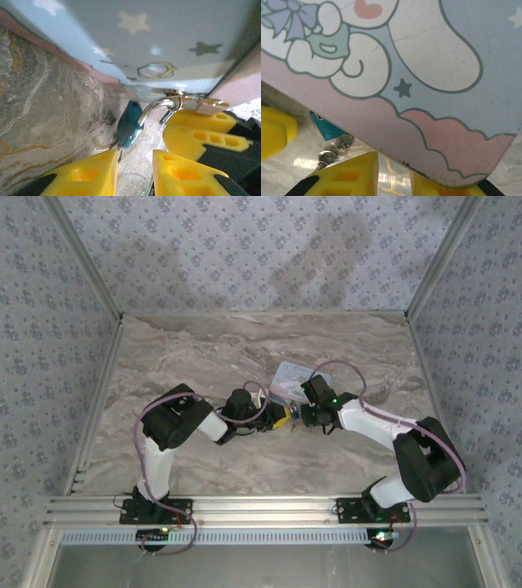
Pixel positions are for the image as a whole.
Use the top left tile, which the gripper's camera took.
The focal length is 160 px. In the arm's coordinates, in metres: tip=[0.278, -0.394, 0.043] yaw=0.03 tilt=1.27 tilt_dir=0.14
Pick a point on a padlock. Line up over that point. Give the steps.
Padlock: at (129, 124)
Going straight down, the gripper lands at: (95, 150)
Offset right in the picture ≈ 0.017 m
Offset up in the picture ≈ 0.011 m
Picture right, in the arm's axes = (cos(yaw), sin(yaw)) = (cos(0.03), sin(0.03)) = (1.000, 0.030)
Picture up, in the arm's axes = (-sin(yaw), cos(yaw)) = (-0.030, 1.000)
Move = offset right * picture right + offset up * picture up = 0.017 * (1.000, 0.030) + 0.011 * (-0.030, 1.000) = (0.017, 0.012) m
New position = tip + move = (0.278, -0.394) + (0.017, 0.012) = (0.295, -0.382) m
Distance to move = sqrt(0.017^2 + 0.012^2) = 0.021 m
Lined up to begin with (within 0.02 m)? 0.021 >= 0.02, so no
